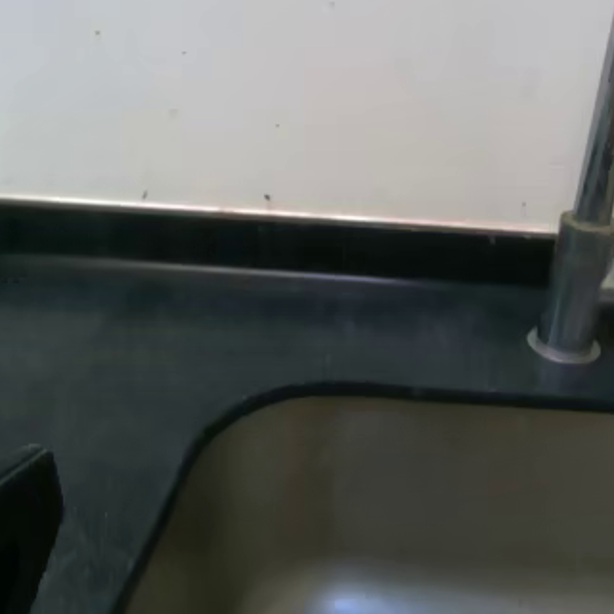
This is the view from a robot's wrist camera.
| left/right shift for the faucet | 143 mm to the right |
| fingertips to the faucet along approach axis | 280 mm |
